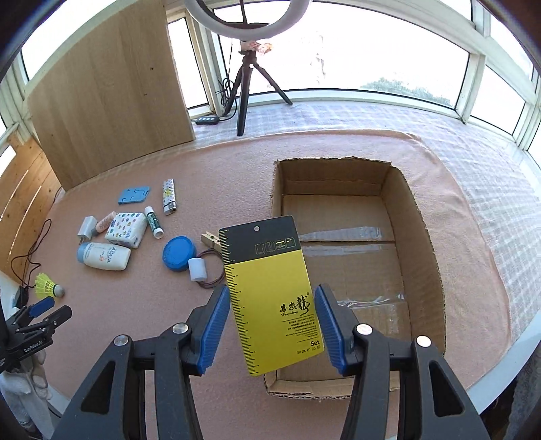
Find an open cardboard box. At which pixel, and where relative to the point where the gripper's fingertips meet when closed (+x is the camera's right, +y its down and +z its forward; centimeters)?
[422, 237], offset (16.6, -3.4, 5.8)

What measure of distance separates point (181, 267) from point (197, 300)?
48 millimetres

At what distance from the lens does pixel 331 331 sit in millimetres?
82

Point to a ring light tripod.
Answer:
(244, 84)

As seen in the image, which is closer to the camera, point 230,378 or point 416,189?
point 230,378

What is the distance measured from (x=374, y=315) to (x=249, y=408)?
0.171m

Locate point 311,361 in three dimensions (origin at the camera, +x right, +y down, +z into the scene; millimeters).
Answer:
(41, 131, 185)

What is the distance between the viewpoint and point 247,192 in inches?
12.52

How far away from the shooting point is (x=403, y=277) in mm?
218

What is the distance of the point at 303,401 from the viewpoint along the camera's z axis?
0.544 ft

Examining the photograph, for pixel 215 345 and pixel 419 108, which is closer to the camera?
pixel 215 345

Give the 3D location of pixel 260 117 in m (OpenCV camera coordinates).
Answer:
(-0.026, -0.289, 0.455)

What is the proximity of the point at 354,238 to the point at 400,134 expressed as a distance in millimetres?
328

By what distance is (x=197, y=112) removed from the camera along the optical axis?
0.489m

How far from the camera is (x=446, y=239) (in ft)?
0.782

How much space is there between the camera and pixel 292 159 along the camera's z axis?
0.251 meters

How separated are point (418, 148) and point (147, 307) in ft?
1.911

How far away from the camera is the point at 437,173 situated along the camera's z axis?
30.8 centimetres

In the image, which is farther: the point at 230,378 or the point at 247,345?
the point at 230,378
